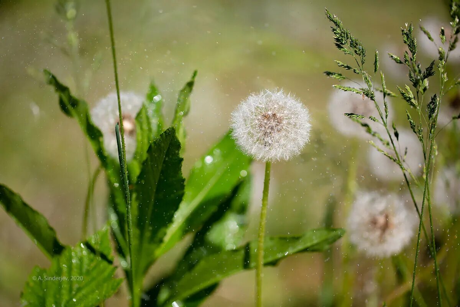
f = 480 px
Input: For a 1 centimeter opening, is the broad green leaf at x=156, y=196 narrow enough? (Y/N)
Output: N
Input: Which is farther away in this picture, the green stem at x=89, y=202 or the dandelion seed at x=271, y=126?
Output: I'd go with the green stem.
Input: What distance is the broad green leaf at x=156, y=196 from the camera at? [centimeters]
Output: Depth: 27.4 centimeters.
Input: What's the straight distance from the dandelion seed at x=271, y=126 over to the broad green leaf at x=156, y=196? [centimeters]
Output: Just about 7.7 centimeters.
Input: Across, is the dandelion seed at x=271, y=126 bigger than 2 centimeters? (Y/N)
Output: Y
